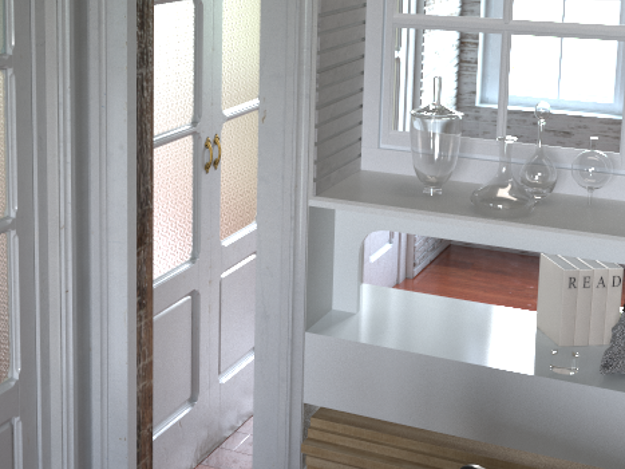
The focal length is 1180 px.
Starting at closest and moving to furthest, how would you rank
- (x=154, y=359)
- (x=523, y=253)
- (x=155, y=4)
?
(x=155, y=4)
(x=154, y=359)
(x=523, y=253)

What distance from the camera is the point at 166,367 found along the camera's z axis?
3.86 metres

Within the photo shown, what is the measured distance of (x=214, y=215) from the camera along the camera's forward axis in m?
4.02

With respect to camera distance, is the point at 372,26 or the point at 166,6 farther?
the point at 166,6

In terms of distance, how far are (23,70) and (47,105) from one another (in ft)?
0.43

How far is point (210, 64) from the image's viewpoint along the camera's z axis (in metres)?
3.83

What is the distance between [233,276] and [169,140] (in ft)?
2.55

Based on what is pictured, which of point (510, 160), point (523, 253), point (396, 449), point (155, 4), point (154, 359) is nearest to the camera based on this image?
point (510, 160)

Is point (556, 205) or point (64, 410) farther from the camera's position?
point (64, 410)

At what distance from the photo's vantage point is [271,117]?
9.51 feet

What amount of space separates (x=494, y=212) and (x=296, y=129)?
0.50 m

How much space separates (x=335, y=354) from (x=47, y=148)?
0.89 metres

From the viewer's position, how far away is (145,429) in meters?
3.50

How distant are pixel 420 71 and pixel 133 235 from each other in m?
0.88

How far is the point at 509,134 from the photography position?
3.06m

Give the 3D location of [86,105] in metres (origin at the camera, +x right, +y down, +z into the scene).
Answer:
(-0.60, -0.34, 3.08)

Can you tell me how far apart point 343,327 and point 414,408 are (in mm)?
265

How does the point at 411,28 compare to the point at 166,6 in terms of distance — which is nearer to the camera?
the point at 411,28

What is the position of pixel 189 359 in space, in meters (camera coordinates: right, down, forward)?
(-0.41, 0.42, 4.01)

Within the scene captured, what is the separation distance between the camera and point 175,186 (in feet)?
12.3

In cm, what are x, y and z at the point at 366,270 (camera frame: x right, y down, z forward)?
(24, 16, 563)

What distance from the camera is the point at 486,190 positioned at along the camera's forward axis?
2.81 meters

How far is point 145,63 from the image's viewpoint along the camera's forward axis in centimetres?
320
